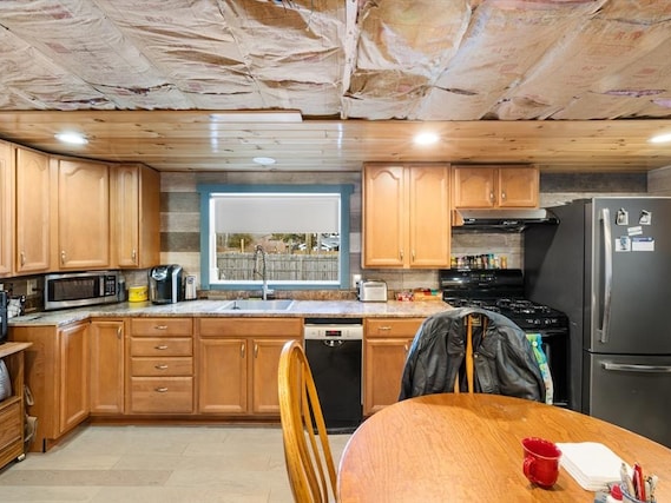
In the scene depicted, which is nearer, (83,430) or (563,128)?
(563,128)

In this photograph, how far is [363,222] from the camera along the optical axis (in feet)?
10.9

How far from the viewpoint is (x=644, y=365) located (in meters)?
2.58

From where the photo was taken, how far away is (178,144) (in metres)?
2.65

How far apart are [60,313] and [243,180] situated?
1.85 m

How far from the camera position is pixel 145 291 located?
11.5 ft

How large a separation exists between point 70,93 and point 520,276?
12.1 ft

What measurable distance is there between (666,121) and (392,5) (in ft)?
6.47

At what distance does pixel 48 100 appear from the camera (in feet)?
6.24

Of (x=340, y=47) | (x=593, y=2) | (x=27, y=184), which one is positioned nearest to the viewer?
(x=593, y=2)

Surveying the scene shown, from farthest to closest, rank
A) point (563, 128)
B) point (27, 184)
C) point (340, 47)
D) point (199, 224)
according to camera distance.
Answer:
1. point (199, 224)
2. point (27, 184)
3. point (563, 128)
4. point (340, 47)

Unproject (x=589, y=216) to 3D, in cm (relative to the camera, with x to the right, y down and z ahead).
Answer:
(180, -25, 266)

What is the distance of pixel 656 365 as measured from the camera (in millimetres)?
2579

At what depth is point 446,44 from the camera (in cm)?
136

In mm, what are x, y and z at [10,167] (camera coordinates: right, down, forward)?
(-2176, -560, 2526)

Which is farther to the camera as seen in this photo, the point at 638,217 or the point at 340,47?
the point at 638,217

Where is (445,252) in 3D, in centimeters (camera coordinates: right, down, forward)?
(96, 1, 330)

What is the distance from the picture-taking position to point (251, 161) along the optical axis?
10.5 feet

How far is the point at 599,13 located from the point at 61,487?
136 inches

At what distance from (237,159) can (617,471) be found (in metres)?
2.97

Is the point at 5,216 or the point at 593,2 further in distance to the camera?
the point at 5,216

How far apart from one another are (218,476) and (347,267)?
201 centimetres

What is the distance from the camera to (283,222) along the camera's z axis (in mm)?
3671
